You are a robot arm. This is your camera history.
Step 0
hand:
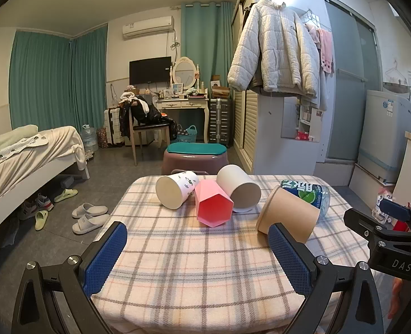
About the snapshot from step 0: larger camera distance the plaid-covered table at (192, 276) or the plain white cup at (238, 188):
The plain white cup
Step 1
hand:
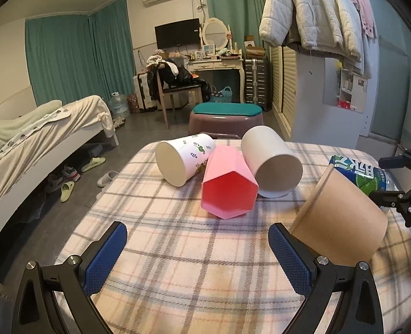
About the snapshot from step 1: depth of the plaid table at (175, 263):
16 cm
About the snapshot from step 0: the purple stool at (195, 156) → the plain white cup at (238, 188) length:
51 cm
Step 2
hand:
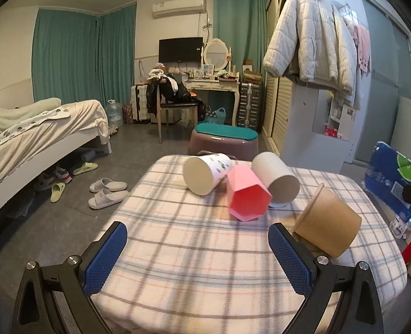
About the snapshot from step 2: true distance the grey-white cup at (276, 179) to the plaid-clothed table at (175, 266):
20 cm
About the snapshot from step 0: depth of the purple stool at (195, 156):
81 cm
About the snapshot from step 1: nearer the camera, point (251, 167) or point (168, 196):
Point (251, 167)
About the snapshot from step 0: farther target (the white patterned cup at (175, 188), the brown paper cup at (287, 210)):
The white patterned cup
